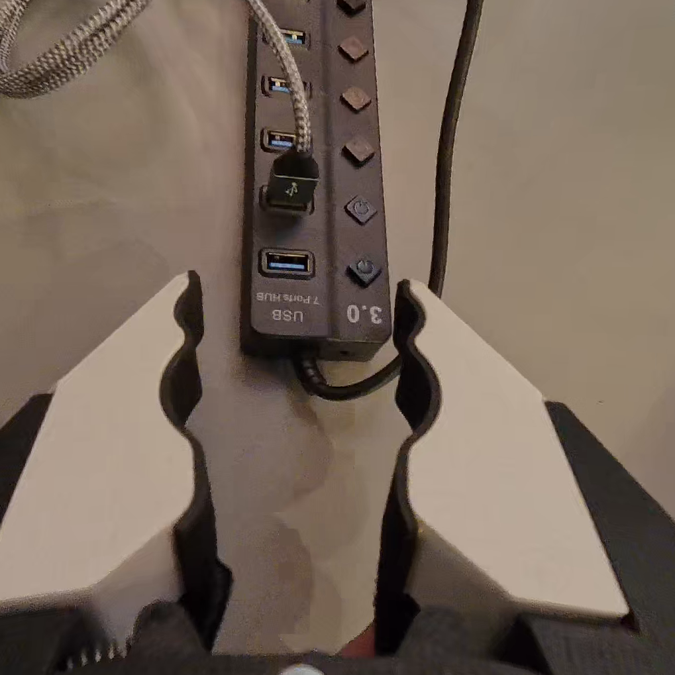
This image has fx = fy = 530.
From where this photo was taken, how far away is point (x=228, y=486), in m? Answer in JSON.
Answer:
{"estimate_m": 0.161}
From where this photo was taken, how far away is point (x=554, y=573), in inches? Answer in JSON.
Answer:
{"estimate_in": 2.7}
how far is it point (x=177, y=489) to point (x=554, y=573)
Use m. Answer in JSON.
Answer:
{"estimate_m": 0.050}
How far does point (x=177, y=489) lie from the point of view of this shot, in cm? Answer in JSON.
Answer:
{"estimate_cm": 7.3}
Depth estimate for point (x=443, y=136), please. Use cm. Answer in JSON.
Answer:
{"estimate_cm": 20.9}
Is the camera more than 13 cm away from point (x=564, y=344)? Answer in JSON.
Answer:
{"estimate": true}
